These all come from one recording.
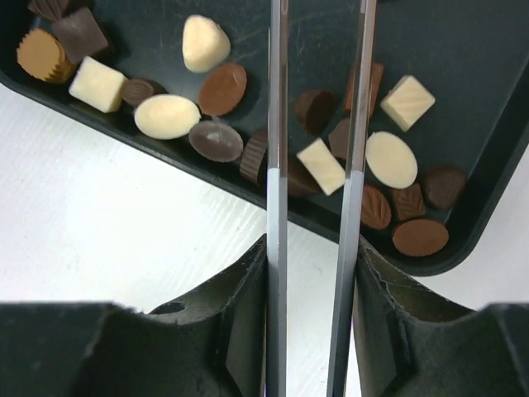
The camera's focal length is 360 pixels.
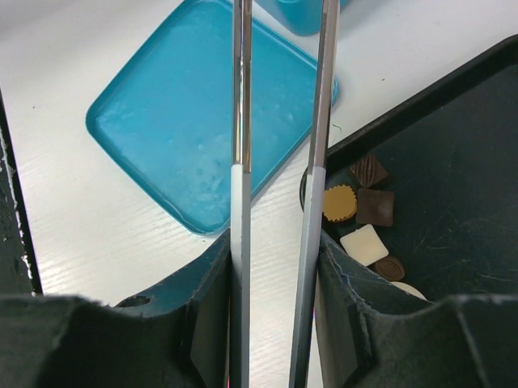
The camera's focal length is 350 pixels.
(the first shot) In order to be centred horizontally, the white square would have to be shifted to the right.
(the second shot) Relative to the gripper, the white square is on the right.
